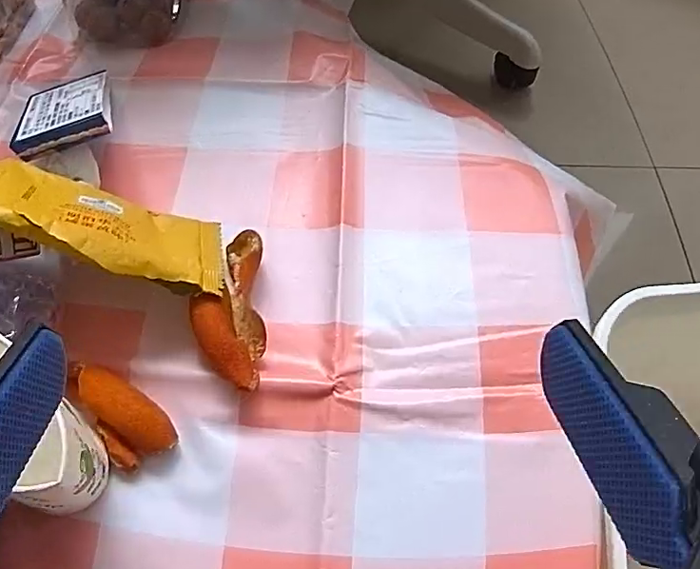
What's the depth to point x=90, y=199? [centimetres] No need to be exact.
27 cm
Say which is nearer to the lens: point x=122, y=287 or point x=393, y=77.
point x=122, y=287
Not the pixel distance, the real one: how far is point x=18, y=240 from point x=85, y=494? [centimetres] No need to be exact.
13 cm
Where along the depth axis is point x=18, y=240, counting from the camera? [centimetres] No need to be exact.
26 cm
How far into the scene is point x=85, y=494, counting from the camera? [centimetres] No need to be exact.
22 cm
Can you tell how far point x=525, y=441 is from the camera? [centimetres] No need to be exact.
26 cm
Range to point x=177, y=293? [centimetres] No need to be exact.
27 cm
